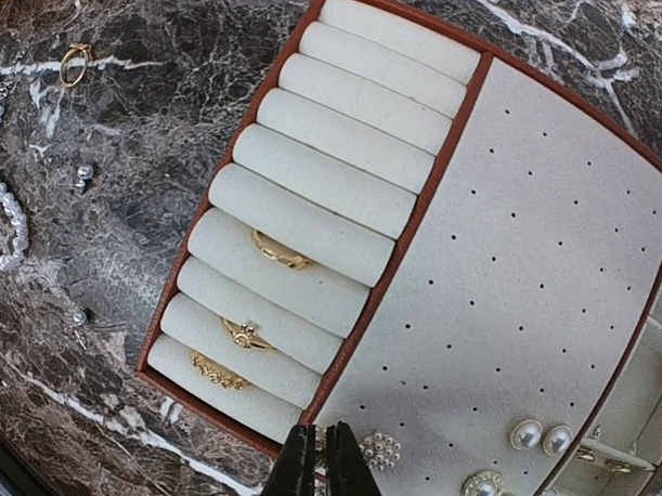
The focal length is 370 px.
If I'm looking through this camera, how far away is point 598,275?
99 mm
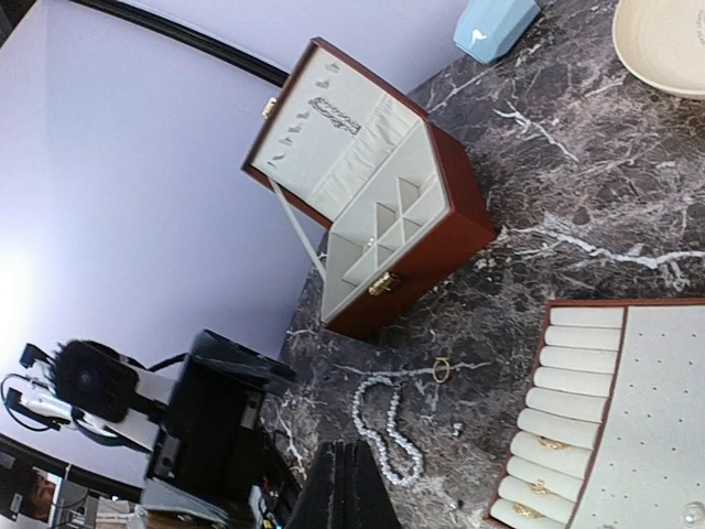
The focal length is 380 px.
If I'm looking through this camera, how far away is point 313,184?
550 mm
